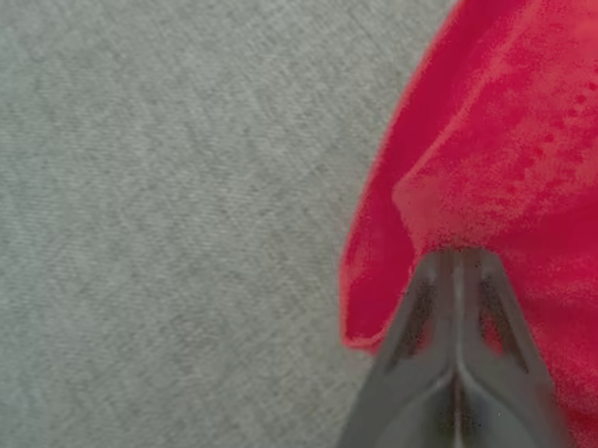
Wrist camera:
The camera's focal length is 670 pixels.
Does the spot at 124,161 or the spot at 219,421 sit farther from the camera?
[A] the spot at 219,421
[B] the spot at 124,161
B
How far off is the spot at 213,64 from whoever took this picture?
[A] 15 centimeters
[B] 7 centimeters
[C] 34 centimeters
A
Tell me the distance from the camera to the spot at 145,396.
[A] 14 centimeters
[B] 20 centimeters
A
Depth reading at the spot at 71,164?
[A] 27 centimeters
[B] 16 centimeters
B
Can you tell if the spot at 124,134 is more than 8 centimeters away from the camera?
[A] Yes
[B] No
A
The spot at 205,191 — depth?
[A] 26 centimeters
[B] 15 centimeters
B
Roughly how far is the spot at 71,164 from the spot at 213,64 in the actual scene?
[A] 1 centimeter
[B] 4 centimeters
[C] 6 centimeters
[D] 2 centimeters
B
